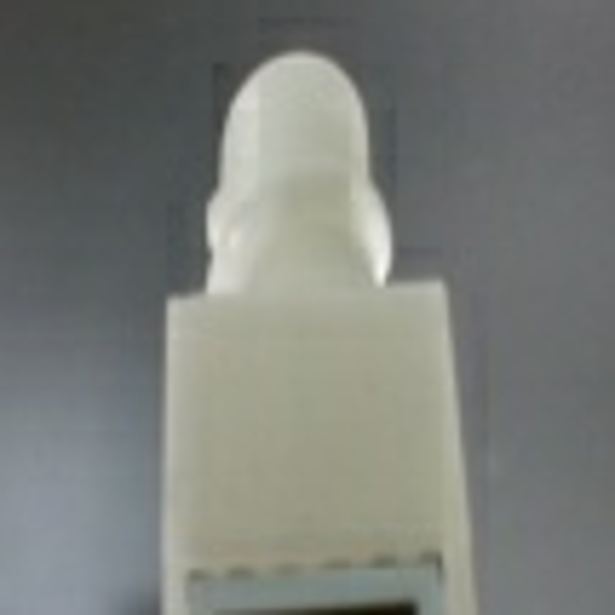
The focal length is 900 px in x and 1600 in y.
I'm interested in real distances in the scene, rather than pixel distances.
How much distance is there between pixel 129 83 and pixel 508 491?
0.593 feet

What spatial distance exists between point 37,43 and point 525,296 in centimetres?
15.7

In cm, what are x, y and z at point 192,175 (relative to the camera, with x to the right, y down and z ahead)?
(-3.2, -2.1, 25.4)

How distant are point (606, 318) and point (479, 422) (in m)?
0.05

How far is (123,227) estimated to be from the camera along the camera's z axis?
0.26 metres

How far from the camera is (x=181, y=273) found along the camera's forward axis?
0.887ft

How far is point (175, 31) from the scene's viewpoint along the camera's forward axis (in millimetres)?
231

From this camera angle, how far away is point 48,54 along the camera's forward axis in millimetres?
229

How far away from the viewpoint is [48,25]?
0.740ft

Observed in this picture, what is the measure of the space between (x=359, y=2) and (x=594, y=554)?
0.671 ft

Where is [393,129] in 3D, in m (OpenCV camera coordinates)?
(0.024, -0.028, 0.256)

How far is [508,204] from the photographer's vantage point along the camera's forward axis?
27.5 centimetres

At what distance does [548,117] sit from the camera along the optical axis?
0.26 meters

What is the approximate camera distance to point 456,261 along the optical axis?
284mm

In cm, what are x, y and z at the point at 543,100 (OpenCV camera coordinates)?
(6.5, -3.2, 25.8)

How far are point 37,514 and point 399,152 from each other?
15.0 centimetres

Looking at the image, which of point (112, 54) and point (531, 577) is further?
point (531, 577)

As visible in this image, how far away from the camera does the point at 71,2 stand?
0.732 ft

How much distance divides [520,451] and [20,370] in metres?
0.18
